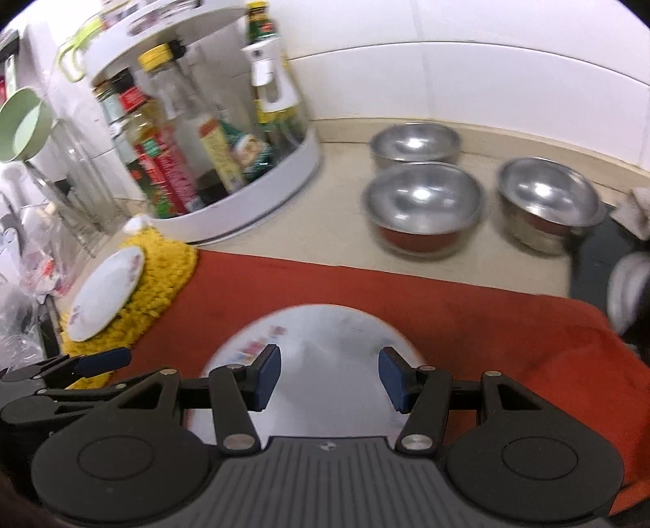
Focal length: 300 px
Could you estimate how far the point at x=109, y=154 is from the camera? Measure in mm. Return JSON.
=> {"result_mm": 432}
Please tell me the depth of the point at x=302, y=100 as seen from the camera. Measure in mm. Return JSON.
=> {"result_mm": 484}
Looking at this photo, what's the depth of the point at x=568, y=318? Measure in mm. Return JSON.
=> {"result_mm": 166}
Is distance camera to the point at x=337, y=290 smaller than 210 mm? Return JSON.
=> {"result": false}
Estimate depth: the point at x=373, y=303. Measure in mm. Return JSON.
=> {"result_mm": 253}
Does the point at x=323, y=300 appear closer to the camera than the point at x=326, y=212 in this picture? Return JSON.
=> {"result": true}
